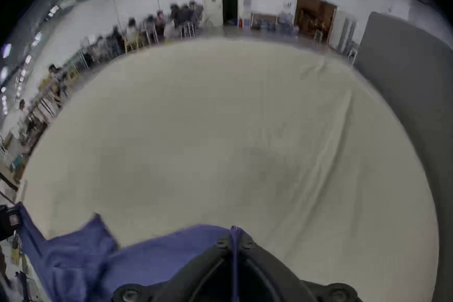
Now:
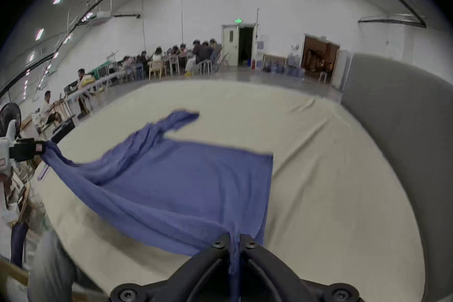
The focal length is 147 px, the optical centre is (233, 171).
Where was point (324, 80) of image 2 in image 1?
[320, 39]
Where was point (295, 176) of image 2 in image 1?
[329, 227]
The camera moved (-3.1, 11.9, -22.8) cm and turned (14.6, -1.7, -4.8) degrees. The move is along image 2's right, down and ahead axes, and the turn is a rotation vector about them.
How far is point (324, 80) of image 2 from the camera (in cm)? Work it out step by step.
Same point in image 1: (320, 39)
Lens distortion: too large to triangulate
Depth ≈ 510.6 cm
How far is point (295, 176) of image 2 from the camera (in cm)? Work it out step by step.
Same point in image 1: (329, 227)
Lens distortion: too large to triangulate
Depth ≈ 36.9 cm
